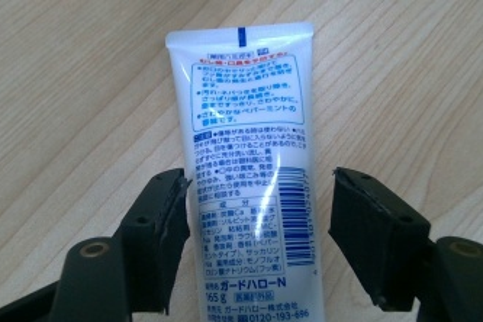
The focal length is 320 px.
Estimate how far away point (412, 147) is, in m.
0.130
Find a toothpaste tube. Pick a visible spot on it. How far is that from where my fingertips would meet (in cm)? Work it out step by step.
Where the fingertips would meet: at (256, 179), depth ~ 11.2 cm
Toothpaste tube: at (250, 180), depth ~ 10.3 cm
Forward = object depth - fingertip depth = 10.3 - 11.2 = -0.9 cm
Right of the fingertips ~ -0.3 cm
Down from the fingertips ~ 0.0 cm
Total distance = sqrt(forward**2 + right**2 + down**2) = sqrt((-0.9)**2 + (-0.3)**2 + 0.0**2) = 0.9 cm
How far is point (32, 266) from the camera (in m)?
0.132
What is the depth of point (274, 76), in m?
0.120
